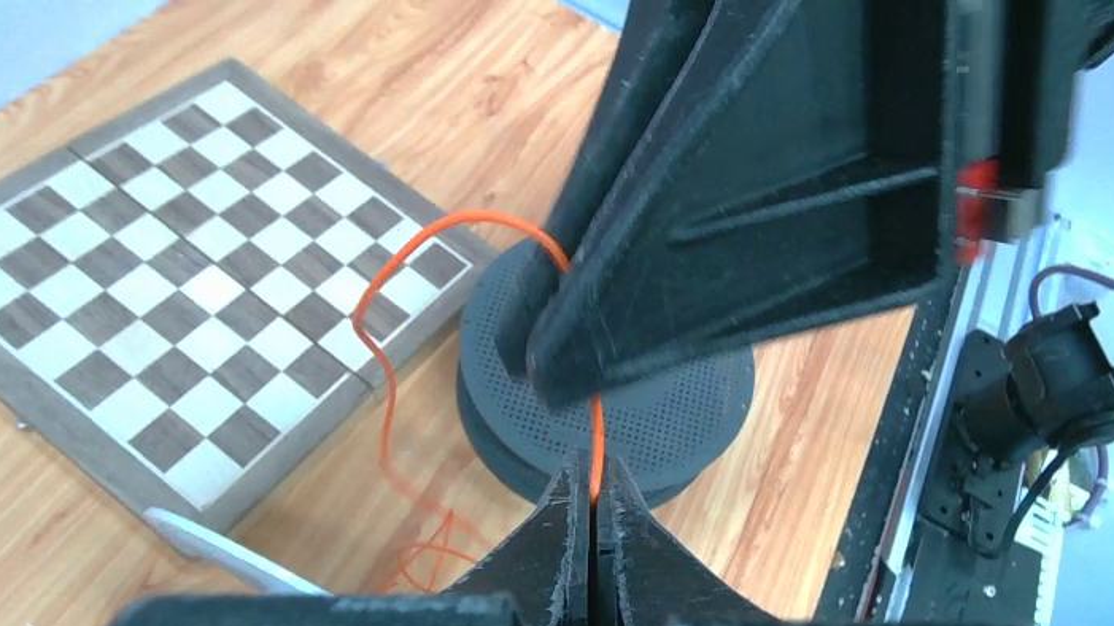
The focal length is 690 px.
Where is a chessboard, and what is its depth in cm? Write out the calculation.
Location: (140, 285)
Endpoints: (32, 429), (317, 121)
Span in pixels = sqrt((317 - 32)^2 + (429 - 121)^2) = 420 px
Real span ≈ 29.1 cm
Distance from the camera = focal length * real span / span in pixels = 690 * 29.1 / 420 = 47.8 cm
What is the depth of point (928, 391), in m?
0.58
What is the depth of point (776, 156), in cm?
11.7
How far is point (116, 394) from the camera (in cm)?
41.3
